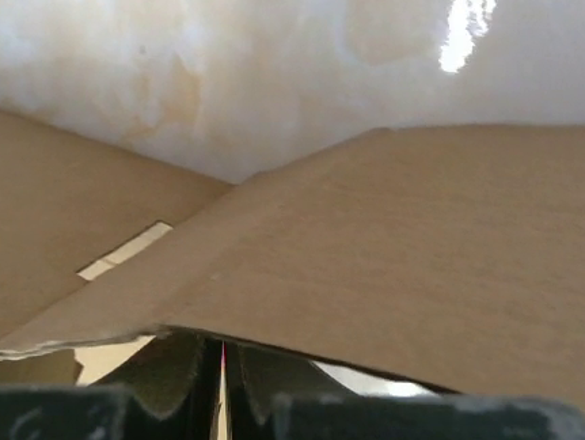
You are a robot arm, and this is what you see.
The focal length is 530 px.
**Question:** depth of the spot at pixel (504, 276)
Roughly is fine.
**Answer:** 3 inches

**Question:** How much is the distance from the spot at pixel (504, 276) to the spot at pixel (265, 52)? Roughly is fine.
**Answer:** 4 inches

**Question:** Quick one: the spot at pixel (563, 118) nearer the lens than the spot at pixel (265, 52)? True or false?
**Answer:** true

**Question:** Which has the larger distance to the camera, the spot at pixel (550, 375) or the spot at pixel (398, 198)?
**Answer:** the spot at pixel (398, 198)

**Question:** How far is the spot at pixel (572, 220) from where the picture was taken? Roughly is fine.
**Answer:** 3 inches

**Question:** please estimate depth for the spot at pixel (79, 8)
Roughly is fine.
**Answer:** 6 inches

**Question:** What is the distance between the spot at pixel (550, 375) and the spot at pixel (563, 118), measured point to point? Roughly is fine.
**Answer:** 3 inches

